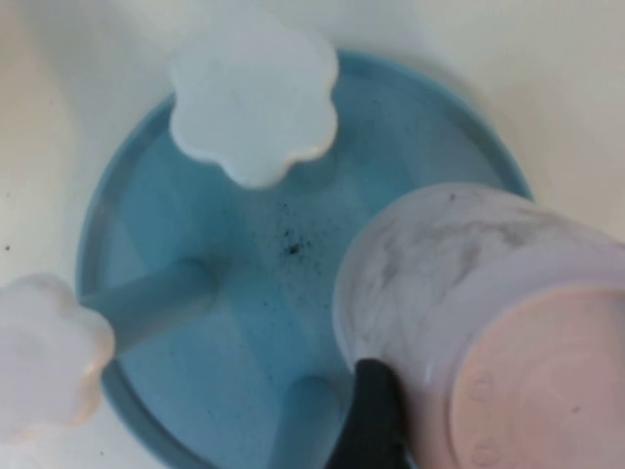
The segment joining the surface at (535,122) and the surface at (22,32) has a length of 0.228 meters.
In camera coordinates, the surface at (548,372) has a depth of 0.096 meters.
In this image, the depth of the surface at (113,79) is roughly 0.264 meters.
